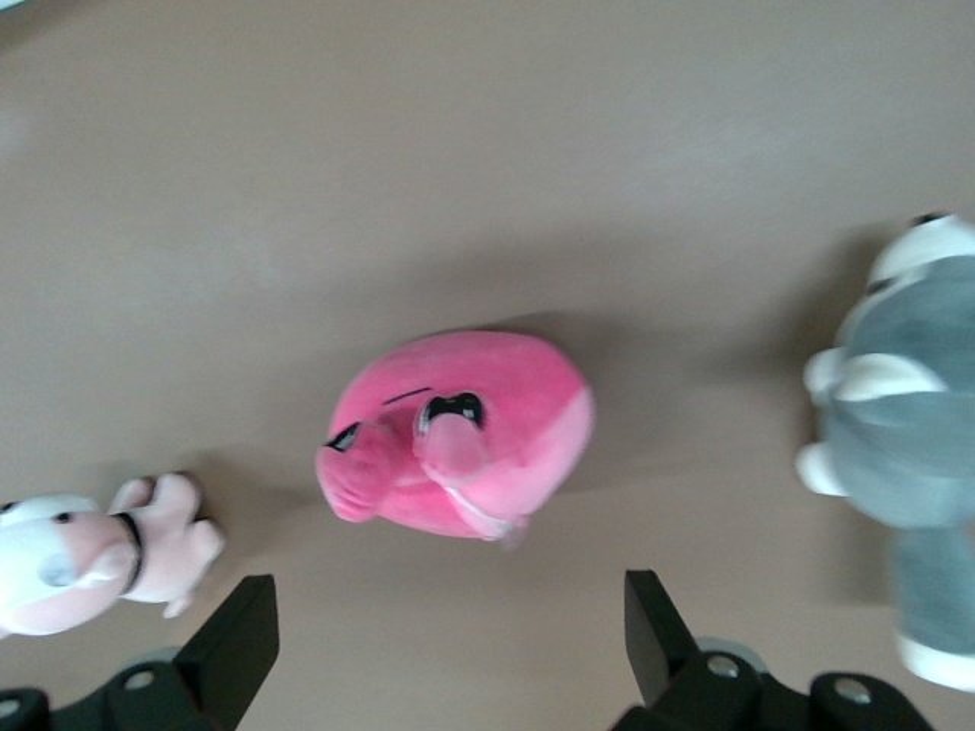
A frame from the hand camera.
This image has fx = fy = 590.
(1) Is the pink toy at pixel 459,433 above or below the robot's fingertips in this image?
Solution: above
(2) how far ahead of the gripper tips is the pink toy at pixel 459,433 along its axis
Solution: 5.4 in
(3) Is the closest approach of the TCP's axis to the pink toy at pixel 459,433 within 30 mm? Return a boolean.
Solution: true
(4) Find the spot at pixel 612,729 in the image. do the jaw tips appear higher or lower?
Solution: higher
